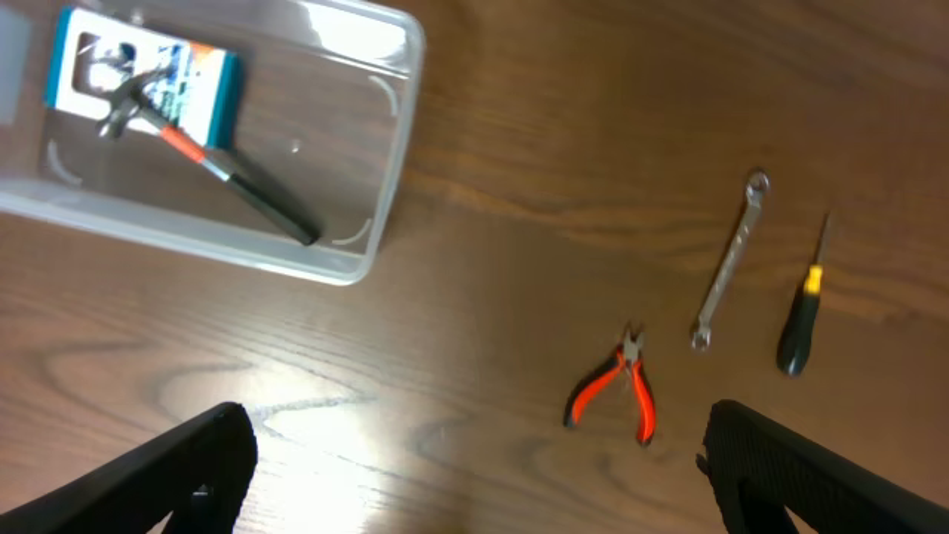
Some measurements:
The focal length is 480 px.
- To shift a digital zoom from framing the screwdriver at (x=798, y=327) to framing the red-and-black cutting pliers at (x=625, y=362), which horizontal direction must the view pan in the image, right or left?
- left
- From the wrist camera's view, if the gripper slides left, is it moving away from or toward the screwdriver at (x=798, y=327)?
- away from
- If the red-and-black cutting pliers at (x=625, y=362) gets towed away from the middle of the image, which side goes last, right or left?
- left
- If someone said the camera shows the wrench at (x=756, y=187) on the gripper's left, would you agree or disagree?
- disagree
